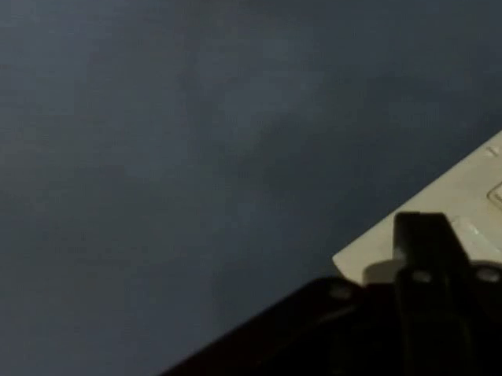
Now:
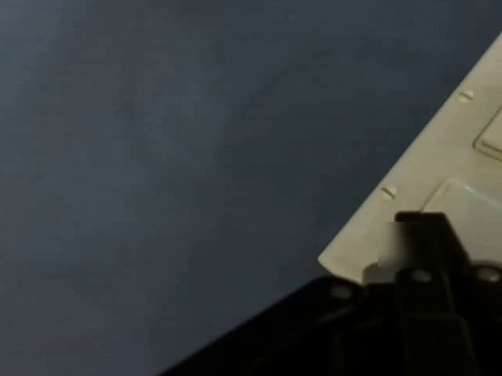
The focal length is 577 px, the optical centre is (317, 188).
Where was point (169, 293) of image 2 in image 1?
[193, 256]
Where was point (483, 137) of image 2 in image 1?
[497, 190]
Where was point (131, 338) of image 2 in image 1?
[151, 286]
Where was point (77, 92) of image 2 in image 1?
[146, 57]
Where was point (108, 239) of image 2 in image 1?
[148, 195]
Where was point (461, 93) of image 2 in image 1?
[488, 147]
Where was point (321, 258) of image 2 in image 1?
[335, 258]
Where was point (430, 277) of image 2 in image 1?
on the gripper
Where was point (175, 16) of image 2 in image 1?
[250, 12]
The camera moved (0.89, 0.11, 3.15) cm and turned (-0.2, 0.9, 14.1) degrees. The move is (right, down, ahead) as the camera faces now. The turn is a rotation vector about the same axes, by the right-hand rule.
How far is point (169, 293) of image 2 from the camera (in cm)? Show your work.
Match in image 1: (193, 256)
Lens distortion: small
Without the rotation = (193, 256) rotated by (0.2, -0.9, -14.1) degrees = (204, 284)
Parallax in x = 204 − 169 = 35 px
Pixels from centre = 204 − 317 = -113 px
Depth = (focal length × move right − pixels from centre × move ahead) / parallax = (577 × 0.89 − (-113) × 3.15) / 35 = (513.53 − (-355.95)) / 35 = 869.48 / 35 = 24.8 cm
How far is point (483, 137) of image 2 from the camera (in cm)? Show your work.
Match in image 1: (497, 190)
Lens distortion: small
Without the rotation = (497, 190) rotated by (0.2, -0.9, -14.1) degrees = (482, 145)
Parallax in y = 145 − 137 = 8 px, too small to triangulate
Estimated depth ≈ 20.1 cm
